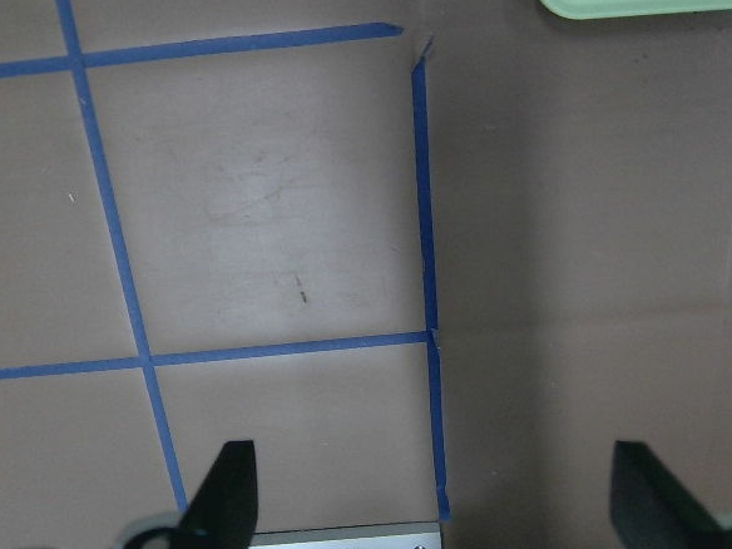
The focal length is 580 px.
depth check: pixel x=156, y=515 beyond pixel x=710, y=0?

Yes.

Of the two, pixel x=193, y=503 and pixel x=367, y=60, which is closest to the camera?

Pixel x=193, y=503.

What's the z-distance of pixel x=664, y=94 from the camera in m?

0.419 m.

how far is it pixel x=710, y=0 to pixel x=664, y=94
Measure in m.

0.066 m.

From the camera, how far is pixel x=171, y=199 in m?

0.447 m.

